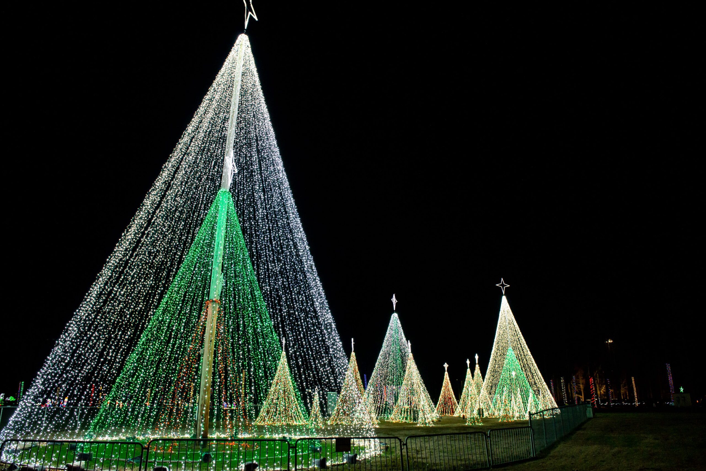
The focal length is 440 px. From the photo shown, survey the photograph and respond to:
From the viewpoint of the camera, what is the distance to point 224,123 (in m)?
14.2

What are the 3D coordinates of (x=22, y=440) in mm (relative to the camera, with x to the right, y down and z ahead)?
(-5919, 3670, 7941)

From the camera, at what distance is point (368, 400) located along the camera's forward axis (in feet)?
76.3

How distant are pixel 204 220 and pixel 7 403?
37.8m

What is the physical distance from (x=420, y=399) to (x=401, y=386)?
123 cm

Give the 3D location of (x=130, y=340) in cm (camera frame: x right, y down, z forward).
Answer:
(-814, 383, 1620)

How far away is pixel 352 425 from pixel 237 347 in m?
7.24

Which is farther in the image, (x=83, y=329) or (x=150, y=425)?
(x=150, y=425)

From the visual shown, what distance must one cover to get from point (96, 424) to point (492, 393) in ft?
66.8

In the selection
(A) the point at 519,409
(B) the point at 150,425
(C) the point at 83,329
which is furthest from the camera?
(A) the point at 519,409

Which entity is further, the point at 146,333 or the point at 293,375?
the point at 293,375

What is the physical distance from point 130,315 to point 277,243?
5135 mm

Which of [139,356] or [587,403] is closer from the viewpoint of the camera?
[139,356]

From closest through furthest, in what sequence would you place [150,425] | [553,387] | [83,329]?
[83,329] → [150,425] → [553,387]

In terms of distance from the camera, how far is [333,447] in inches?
444

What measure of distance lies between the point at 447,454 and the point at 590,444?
4887mm

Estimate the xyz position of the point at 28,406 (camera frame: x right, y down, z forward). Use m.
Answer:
(-8.52, 4.50, 11.64)

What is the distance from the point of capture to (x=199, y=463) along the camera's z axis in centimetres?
855

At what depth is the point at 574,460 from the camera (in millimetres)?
10281

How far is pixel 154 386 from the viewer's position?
14469 mm

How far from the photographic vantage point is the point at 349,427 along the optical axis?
774 inches

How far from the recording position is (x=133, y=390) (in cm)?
1458

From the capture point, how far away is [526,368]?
2406 centimetres
